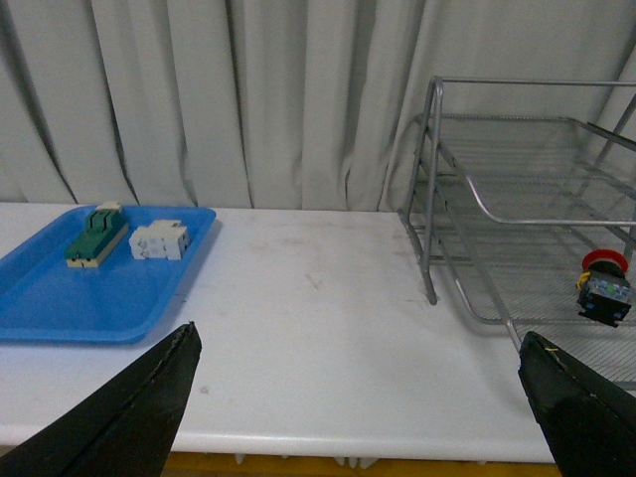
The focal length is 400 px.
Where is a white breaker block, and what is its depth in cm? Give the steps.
Position in the image: (164, 238)
Edges: (129, 239), (190, 239)
Apparent size = 190 - 129 = 61 px
True size: about 8.7 cm
Distance = focal length * true size / apparent size = 400 * 8.7 / 61 = 57.0 cm
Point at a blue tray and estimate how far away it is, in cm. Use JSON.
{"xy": [52, 302], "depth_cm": 51.4}
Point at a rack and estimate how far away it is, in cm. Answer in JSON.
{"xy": [561, 169], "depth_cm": 67.7}
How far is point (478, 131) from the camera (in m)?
0.648
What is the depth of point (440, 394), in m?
0.396
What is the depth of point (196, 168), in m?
0.705
